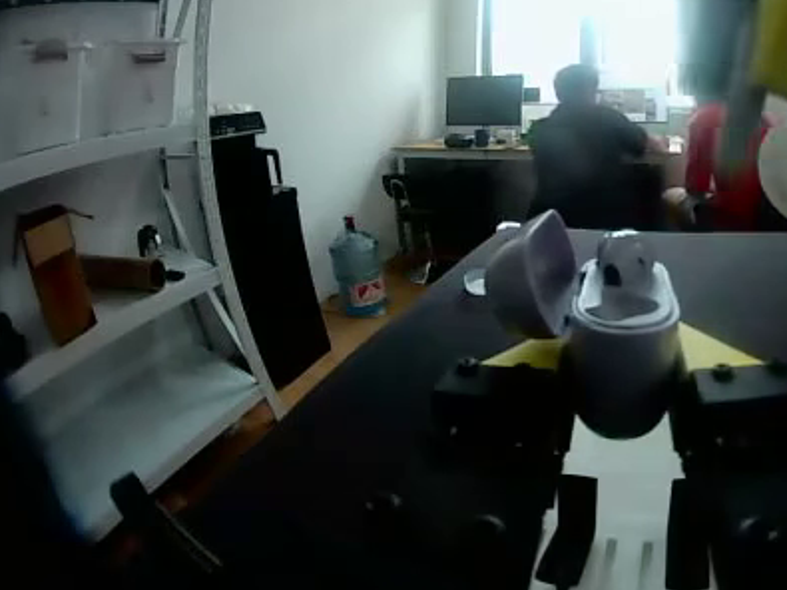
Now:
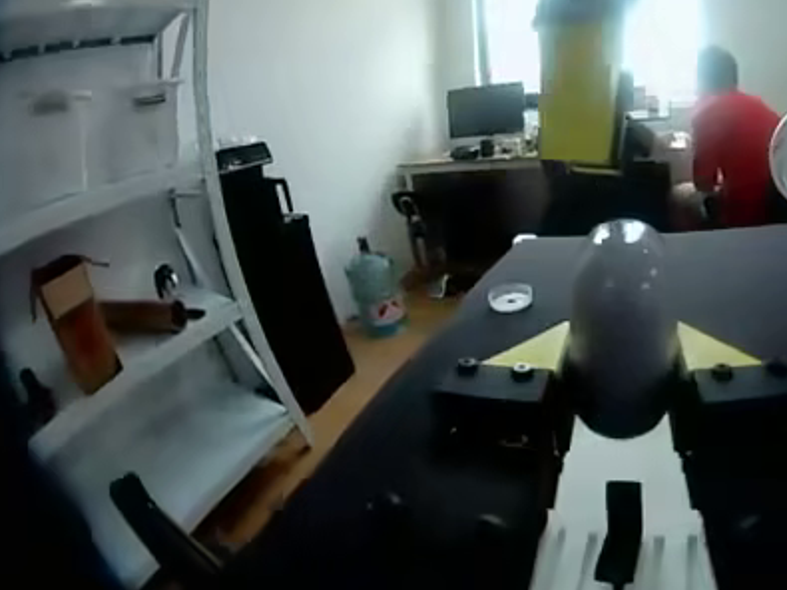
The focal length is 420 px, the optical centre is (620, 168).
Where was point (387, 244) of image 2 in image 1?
[374, 225]
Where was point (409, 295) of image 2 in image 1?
[390, 277]
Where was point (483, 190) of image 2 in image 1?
[474, 179]
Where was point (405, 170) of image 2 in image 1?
[398, 153]
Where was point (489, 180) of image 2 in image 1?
[481, 169]
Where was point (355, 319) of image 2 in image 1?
[335, 298]
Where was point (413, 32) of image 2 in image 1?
[417, 16]
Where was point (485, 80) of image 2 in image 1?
[485, 70]
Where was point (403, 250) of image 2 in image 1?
[389, 233]
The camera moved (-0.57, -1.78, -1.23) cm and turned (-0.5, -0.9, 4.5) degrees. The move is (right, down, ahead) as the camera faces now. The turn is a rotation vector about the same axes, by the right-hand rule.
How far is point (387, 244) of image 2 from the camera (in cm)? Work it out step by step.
Same point in image 1: (374, 225)
Lens distortion: too large to triangulate
Depth ≈ 222.7 cm
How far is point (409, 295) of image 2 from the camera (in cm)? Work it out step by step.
Same point in image 1: (390, 277)
Lens distortion: too large to triangulate
Depth ≈ 215.0 cm
